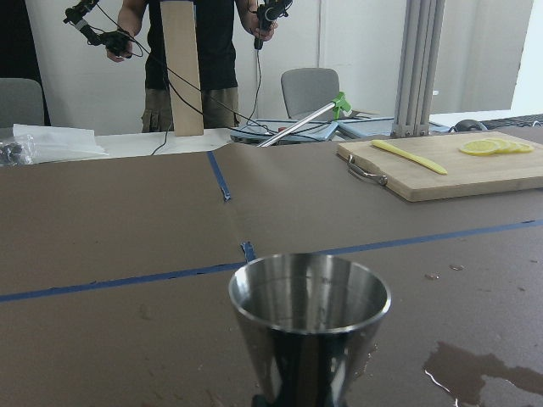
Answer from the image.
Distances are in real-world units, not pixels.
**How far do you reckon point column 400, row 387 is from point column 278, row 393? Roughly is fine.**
Around 103mm

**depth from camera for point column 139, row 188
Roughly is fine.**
Around 541mm

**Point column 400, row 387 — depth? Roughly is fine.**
Around 229mm

